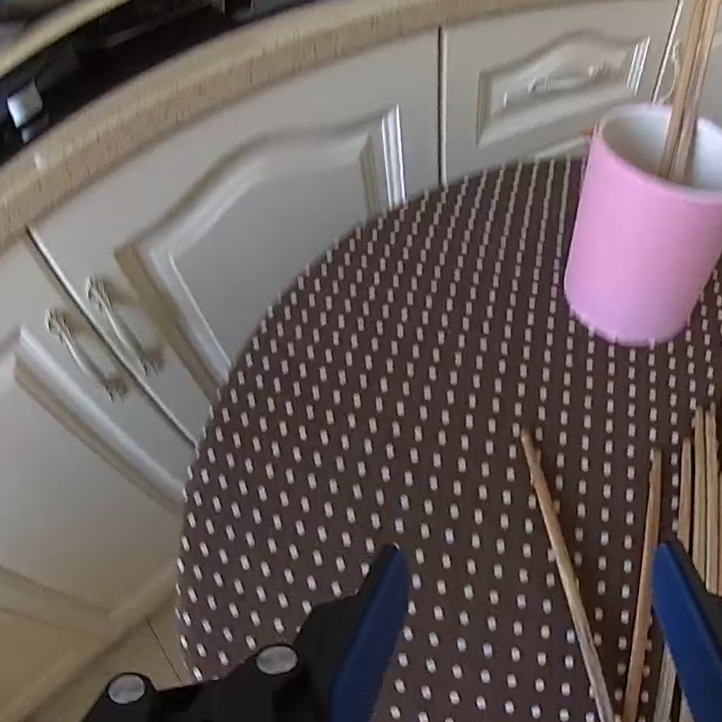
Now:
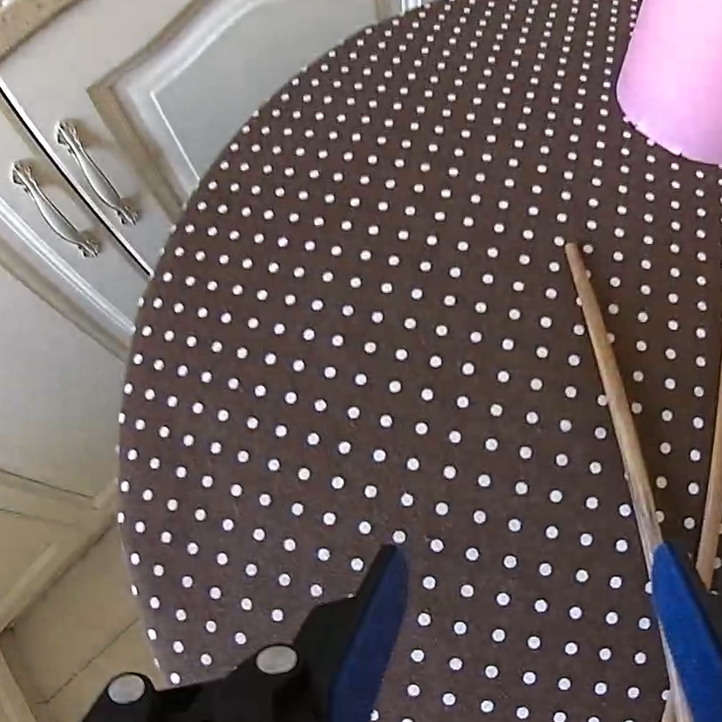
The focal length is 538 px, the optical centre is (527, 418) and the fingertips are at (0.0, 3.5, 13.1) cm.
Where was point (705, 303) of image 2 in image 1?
[634, 470]
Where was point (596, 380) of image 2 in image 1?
[545, 539]
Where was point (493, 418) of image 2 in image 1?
[468, 572]
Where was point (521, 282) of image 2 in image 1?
[487, 467]
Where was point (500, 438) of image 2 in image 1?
[475, 586]
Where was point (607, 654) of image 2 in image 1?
out of view
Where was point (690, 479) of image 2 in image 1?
[621, 610]
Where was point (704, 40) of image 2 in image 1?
[624, 252]
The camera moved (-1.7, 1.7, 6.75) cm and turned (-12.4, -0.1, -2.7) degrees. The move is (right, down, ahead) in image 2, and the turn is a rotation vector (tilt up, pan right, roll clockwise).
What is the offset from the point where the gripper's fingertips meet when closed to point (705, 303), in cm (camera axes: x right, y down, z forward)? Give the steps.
In image 1: (634, 470)
Lens distortion: too large to triangulate
Depth ≈ 21.0 cm
Right of the camera ≈ 7.4 cm
Down from the camera ≈ -4.8 cm
Offset = (right, down, depth) - fingertips = (7.4, -4.8, 21.0) - (0.0, 3.5, 13.1) = (7.4, -8.3, 7.9) cm
Would closing now pinch that exact spot? no
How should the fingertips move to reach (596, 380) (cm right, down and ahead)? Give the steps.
In image 1: (545, 539)
Lens distortion: small
With the camera's turn undone = (545, 539) rotated by (12.4, 0.1, 2.7) degrees = (543, 421)
Parallax in x = 543 - 596 = -53 px
Pixels from centre = 543 - 527 = 16 px
Depth = (focal length · move right - pixels from centre · move ahead) / parallax = (538 · (-1.7) - 16 · 6.75) / (-53) = (-914.6 - 108) / (-53) = -1022.6 / (-53) = 19.3 cm
Right of the camera = (x - centre x) · depth / focal length = (596 - 527) · 19.3 / 538 = 2.5 cm
Down from the camera = (y - centre y) · depth / focal length = (380 - 418) · 19.3 / 538 = -1.4 cm
Offset = (right, down, depth) - fingertips = (2.5, -1.4, 19.3) - (0.0, 3.5, 13.1) = (2.5, -4.9, 6.2) cm
Would closing now pinch that exact spot? no
